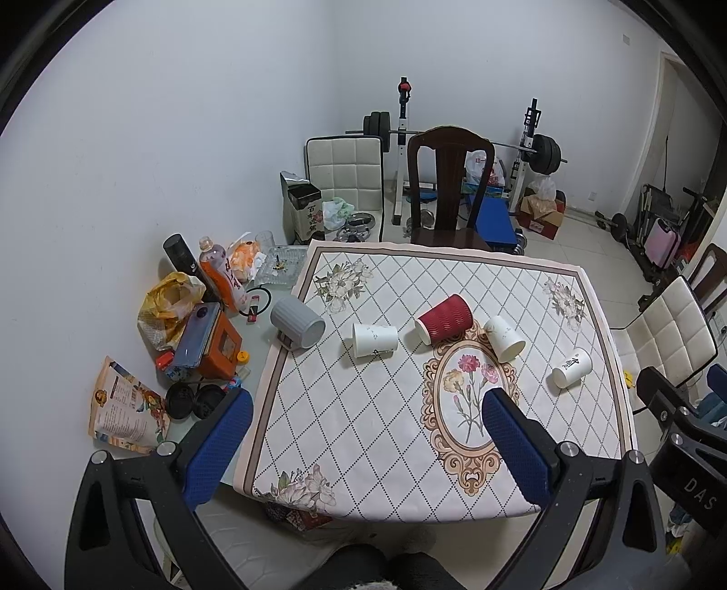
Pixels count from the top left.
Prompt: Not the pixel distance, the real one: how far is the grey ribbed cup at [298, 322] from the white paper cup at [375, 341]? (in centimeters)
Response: approx 16.2 cm

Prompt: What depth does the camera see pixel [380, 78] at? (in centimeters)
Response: The depth is 157.5 cm.

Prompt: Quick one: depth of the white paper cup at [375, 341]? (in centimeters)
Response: It's 55.1 cm away.

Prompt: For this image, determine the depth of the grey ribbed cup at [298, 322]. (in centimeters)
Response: Close to 56.3 cm.

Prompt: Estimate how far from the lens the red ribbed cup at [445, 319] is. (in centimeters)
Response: 56.0 cm from the camera.

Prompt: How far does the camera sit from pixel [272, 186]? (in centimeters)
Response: About 102.7 cm from the camera.

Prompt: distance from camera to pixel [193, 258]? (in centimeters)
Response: About 54.8 cm.

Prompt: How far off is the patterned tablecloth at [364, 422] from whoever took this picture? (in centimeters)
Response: About 50.1 cm.

